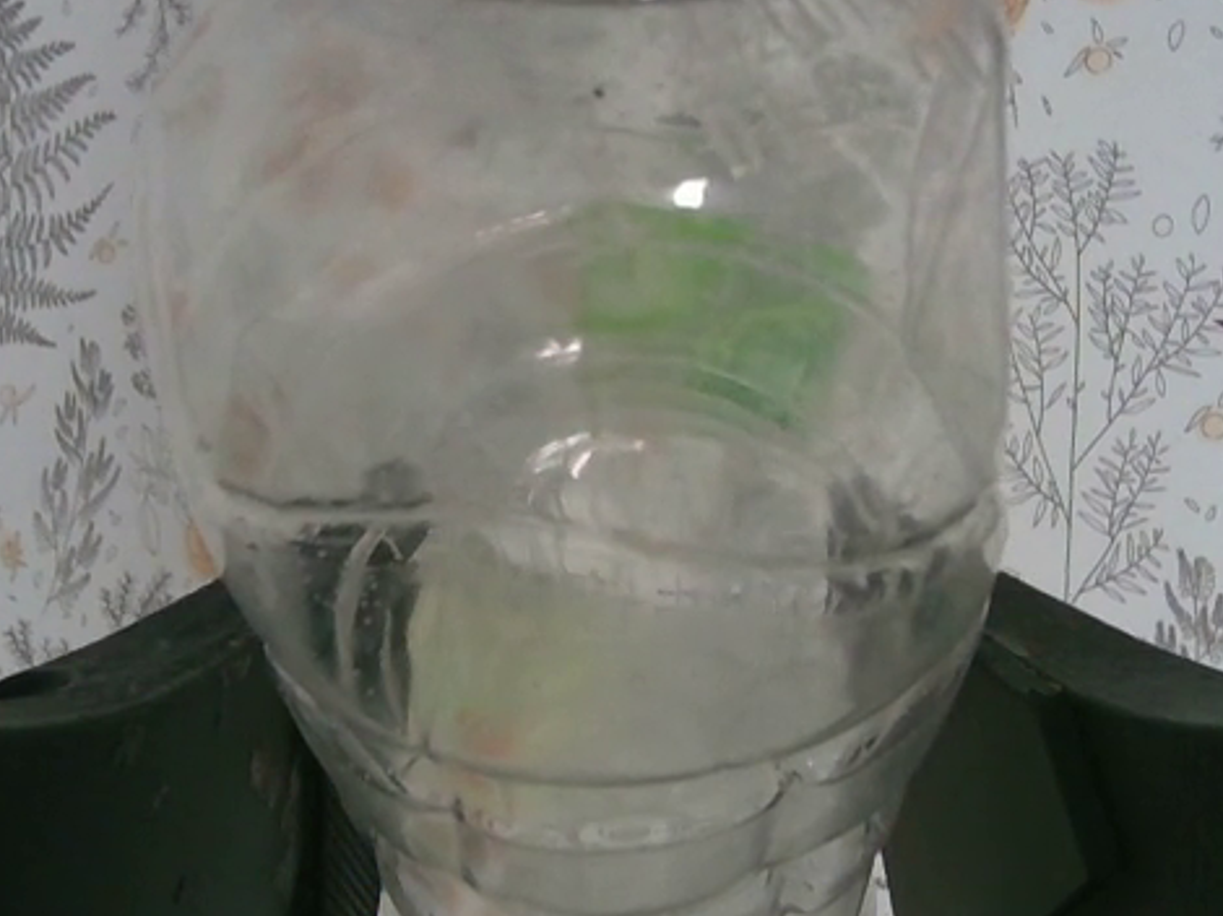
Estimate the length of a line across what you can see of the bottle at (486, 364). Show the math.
Real size: about 31.2 cm
Opposite edges: (154, 364), (1003, 364)
Apparent size = 1003 - 154 = 849 px
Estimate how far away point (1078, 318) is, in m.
0.316
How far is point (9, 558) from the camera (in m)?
0.412
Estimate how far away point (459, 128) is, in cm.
31.8
